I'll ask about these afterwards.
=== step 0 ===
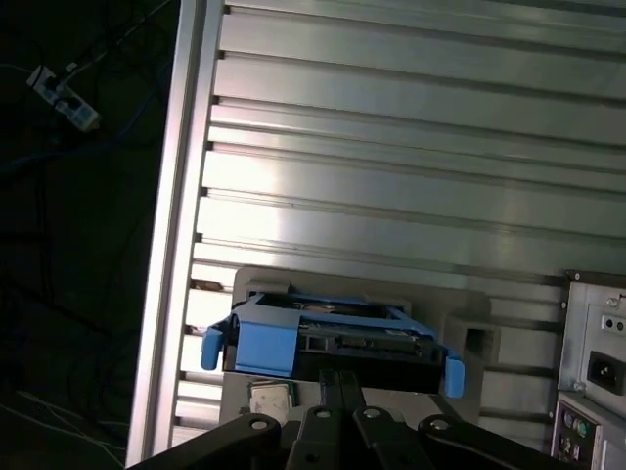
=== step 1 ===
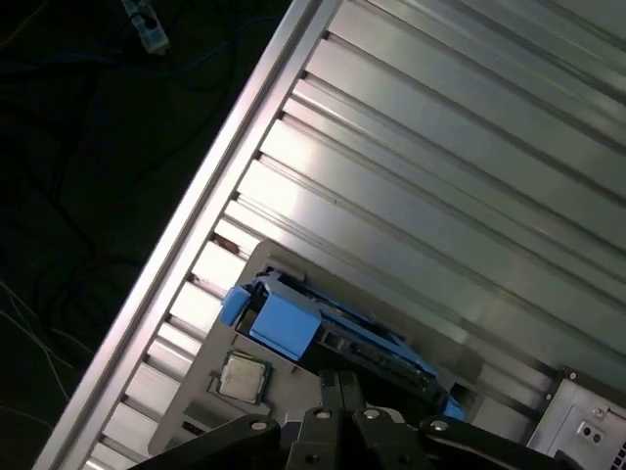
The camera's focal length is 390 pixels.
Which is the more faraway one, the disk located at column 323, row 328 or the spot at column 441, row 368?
the spot at column 441, row 368
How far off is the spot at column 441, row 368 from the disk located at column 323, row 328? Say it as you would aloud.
seven inches
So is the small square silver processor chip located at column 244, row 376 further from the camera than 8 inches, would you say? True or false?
true
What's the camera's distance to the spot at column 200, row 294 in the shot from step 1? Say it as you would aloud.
thirteen inches
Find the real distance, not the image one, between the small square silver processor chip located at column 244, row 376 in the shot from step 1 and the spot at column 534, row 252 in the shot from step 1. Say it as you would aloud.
eleven inches
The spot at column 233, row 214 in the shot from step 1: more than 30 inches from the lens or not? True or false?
false
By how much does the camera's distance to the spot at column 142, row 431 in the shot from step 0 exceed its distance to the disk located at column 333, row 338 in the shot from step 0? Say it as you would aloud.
six inches
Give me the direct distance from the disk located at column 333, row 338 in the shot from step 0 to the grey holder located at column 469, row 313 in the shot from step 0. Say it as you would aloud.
eight inches
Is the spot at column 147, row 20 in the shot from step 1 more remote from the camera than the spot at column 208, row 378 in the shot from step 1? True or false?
true
